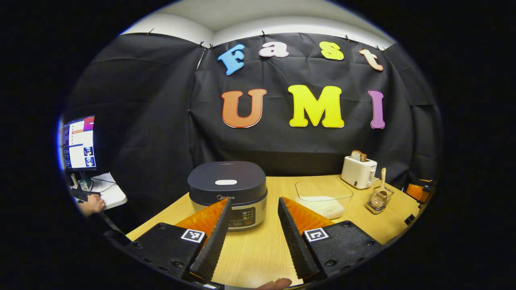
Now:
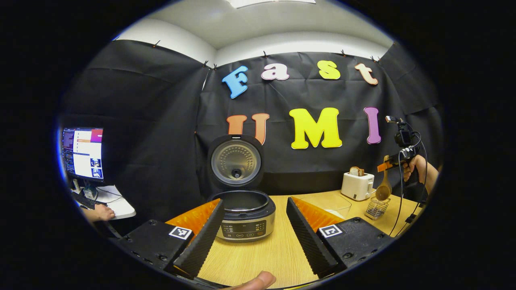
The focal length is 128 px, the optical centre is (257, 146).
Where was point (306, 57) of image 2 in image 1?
[307, 37]
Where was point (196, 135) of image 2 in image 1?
[189, 113]
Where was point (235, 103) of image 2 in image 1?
[231, 79]
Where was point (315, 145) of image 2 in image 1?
[315, 123]
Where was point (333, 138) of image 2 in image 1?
[335, 118]
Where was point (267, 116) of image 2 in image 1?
[265, 91]
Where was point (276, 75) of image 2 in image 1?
[275, 52]
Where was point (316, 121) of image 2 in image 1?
[317, 98]
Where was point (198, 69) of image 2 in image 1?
[193, 49]
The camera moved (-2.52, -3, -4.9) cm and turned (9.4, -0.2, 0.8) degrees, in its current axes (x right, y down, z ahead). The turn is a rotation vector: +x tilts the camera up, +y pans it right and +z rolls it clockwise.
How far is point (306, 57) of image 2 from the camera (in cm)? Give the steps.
In image 1: (307, 37)
Lens distortion: too large to triangulate
Depth: about 76.5 cm
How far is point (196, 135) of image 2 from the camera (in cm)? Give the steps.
In image 1: (189, 113)
Lens distortion: too large to triangulate
Depth: about 92.5 cm
